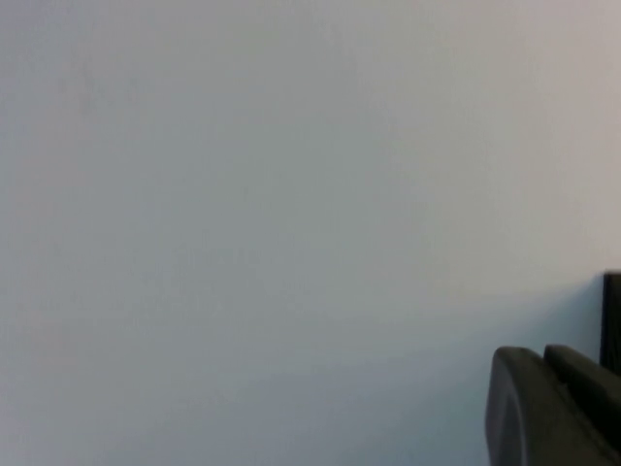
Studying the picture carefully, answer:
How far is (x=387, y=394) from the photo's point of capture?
2.054ft

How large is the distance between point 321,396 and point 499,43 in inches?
15.90

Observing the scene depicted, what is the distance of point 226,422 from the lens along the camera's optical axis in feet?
2.03

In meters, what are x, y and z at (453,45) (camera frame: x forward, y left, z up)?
(0.585, -0.146, 0.194)

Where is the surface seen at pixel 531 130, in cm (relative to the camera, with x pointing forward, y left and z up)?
(59.9, -22.8, 11.2)

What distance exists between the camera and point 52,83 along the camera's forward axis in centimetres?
57.2

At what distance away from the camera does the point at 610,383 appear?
3.66 inches

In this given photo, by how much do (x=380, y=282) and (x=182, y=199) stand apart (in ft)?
0.73

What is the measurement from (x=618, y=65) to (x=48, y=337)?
64.0 cm

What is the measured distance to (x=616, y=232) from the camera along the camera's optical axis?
2.036 feet

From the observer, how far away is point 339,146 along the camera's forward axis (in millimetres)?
593

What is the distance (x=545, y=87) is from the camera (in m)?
0.59

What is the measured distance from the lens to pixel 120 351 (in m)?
0.60

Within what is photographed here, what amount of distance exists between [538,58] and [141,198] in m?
0.42

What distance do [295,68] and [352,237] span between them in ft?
0.59

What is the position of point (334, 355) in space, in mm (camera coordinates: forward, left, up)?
(618, -29, -121)

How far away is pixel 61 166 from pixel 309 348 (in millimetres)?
309

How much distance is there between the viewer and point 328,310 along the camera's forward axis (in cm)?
61.4
